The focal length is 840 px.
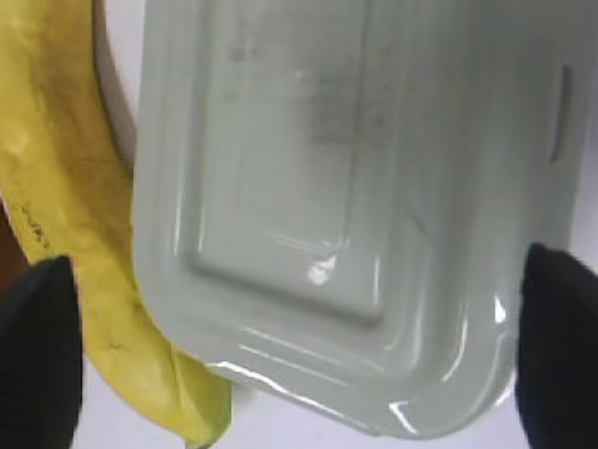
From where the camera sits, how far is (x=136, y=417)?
0.302m

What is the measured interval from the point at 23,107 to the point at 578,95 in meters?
0.174

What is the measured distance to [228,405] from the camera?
0.259m

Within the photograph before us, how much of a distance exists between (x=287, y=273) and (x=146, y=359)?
85 mm

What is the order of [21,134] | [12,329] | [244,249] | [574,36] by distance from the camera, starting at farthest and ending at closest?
[21,134]
[244,249]
[574,36]
[12,329]

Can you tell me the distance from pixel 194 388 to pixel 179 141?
8.8cm

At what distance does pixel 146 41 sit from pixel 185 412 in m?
0.111

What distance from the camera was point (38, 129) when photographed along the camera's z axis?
26.0 cm

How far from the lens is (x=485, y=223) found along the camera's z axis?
156 millimetres

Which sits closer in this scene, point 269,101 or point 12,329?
point 12,329

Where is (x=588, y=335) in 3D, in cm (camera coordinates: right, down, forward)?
(3.2, 1.2, 9.6)

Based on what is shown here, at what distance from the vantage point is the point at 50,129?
26.1cm

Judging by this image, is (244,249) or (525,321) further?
(244,249)

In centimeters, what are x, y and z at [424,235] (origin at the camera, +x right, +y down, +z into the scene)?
(2.4, 0.2, 16.1)

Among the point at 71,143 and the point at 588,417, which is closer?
the point at 588,417

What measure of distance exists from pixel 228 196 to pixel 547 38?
0.252ft

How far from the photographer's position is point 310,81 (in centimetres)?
17.1

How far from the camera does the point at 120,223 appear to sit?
0.856 ft

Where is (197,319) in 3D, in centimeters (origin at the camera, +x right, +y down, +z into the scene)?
(-2.3, 2.2, 19.8)

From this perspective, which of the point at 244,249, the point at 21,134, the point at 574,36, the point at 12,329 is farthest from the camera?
the point at 21,134

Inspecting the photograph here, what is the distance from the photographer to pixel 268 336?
18.7 centimetres

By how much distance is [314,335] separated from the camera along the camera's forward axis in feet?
0.587

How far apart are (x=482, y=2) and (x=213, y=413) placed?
15.3cm
